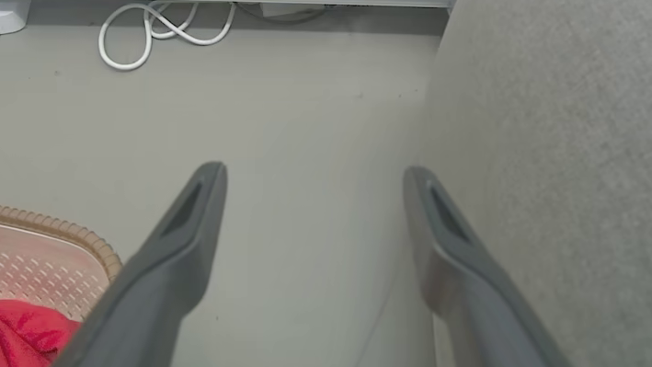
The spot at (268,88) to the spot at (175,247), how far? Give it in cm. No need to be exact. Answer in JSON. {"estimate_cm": 54}
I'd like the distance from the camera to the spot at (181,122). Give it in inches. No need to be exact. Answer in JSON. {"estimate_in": 22}
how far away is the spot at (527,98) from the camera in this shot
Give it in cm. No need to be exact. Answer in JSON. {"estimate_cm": 19}
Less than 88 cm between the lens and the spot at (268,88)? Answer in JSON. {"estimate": true}
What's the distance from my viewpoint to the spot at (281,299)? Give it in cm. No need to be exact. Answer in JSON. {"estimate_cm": 43}
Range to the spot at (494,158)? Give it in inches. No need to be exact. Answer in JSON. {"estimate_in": 8}
